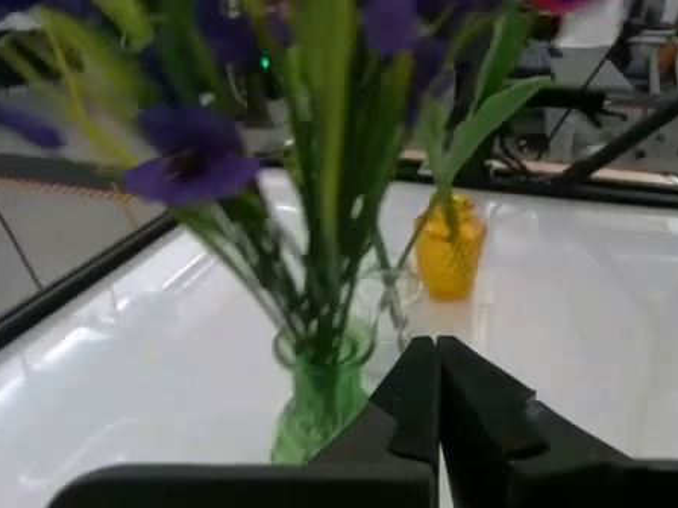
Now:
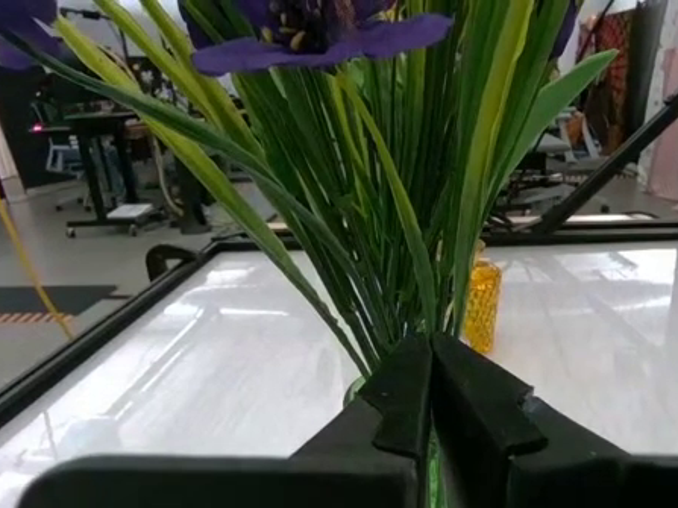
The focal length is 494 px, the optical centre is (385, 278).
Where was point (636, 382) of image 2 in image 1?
[587, 341]
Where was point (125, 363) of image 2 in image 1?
[168, 260]
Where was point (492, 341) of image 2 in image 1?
[475, 286]
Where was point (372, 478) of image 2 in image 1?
on the gripper
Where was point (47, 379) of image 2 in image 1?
[106, 266]
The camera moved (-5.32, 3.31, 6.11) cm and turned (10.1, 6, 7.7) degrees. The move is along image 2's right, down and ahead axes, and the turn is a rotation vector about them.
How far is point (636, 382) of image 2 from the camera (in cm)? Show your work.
Match in image 1: (587, 341)
Lens distortion: small
Corrected for the turn = (587, 341) rotated by (-10.1, -6, -7.7) degrees = (547, 403)
Shift in x = 547 - 636 = -89 px
Pixels from centre = 547 - 385 = 162 px
Depth = (focal length * move right - pixels from centre * move ahead) / shift = (494 * (-5.32) - 162 * 6.11) / (-89) = (-2628.08 - 989.82) / (-89) = -3617.9 / (-89) = 40.7 cm
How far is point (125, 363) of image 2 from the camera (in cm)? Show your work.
Match in image 1: (168, 260)
Lens distortion: small
Corrected for the turn = (168, 260) rotated by (-10.1, -6, -7.7) degrees = (105, 384)
Shift in y = 384 - 363 = 21 px
Pixels from centre = 384 - 278 = 106 px
Depth = (focal length * move down - pixels from centre * move ahead) / shift = (494 * 3.31 - 106 * 6.11) / 21 = (1635.14 - 647.66) / 21 = 987.48 / 21 = 47.0 cm
